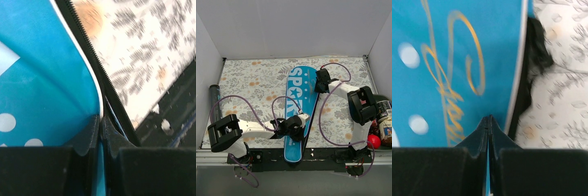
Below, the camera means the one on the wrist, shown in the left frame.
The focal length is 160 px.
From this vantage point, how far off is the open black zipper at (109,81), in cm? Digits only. 15.2
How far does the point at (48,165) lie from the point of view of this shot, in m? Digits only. 0.035
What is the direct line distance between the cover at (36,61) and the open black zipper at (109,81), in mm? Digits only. 66
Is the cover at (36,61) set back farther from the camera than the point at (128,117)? No.
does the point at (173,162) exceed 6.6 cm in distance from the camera No.
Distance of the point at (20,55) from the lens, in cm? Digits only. 12.7
